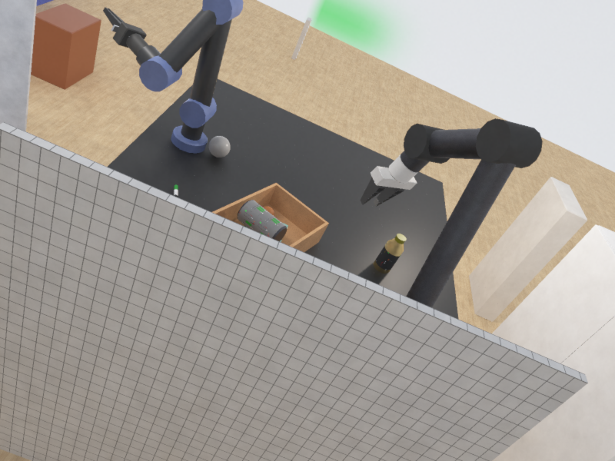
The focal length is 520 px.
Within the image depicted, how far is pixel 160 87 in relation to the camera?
1355mm

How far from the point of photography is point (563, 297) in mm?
1842

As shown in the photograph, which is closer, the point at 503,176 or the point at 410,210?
the point at 503,176

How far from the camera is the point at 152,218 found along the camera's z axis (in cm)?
86.7

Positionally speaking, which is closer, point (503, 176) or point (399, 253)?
point (503, 176)

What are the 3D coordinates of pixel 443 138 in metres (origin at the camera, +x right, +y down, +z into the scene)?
(0.303, -0.204, 1.144)

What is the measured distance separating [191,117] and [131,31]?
0.907 feet

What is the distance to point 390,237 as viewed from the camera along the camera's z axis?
1.673m

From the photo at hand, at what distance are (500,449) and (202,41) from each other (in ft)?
3.945

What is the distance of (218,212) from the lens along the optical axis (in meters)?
1.300

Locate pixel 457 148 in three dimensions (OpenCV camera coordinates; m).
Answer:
(0.320, -0.175, 1.103)

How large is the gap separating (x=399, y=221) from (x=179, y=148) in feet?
2.508

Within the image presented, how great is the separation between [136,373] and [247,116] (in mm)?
1095

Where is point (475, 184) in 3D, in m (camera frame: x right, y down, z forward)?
(0.336, -0.091, 1.031)

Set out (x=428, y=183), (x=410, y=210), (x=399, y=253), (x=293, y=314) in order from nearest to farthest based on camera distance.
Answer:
(x=293, y=314), (x=399, y=253), (x=410, y=210), (x=428, y=183)

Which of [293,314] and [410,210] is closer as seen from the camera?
[293,314]

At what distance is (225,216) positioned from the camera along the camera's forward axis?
4.423 feet

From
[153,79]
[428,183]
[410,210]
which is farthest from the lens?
[428,183]

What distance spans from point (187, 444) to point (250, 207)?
59.4 centimetres

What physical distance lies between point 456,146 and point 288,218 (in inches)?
22.65

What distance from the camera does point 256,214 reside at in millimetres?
1310

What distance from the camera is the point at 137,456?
4.273 feet

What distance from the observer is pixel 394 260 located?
1.477 m
